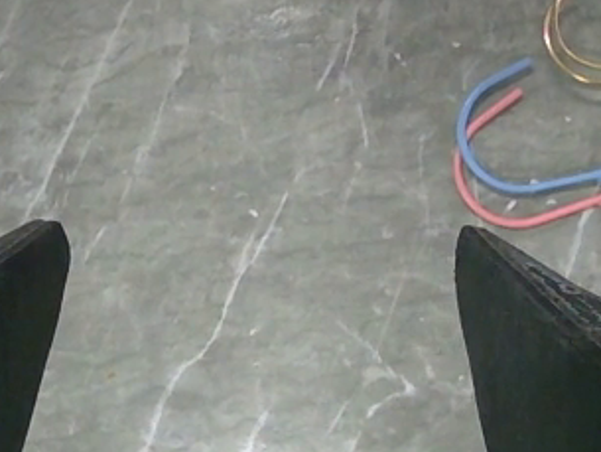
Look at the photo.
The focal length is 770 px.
By my estimate, pixel (430, 184) is 34.8 centimetres from the camera.
The distance from the camera to pixel (302, 145) is 35.2 centimetres.
The camera is separated from pixel (534, 190) by 34.2 centimetres.
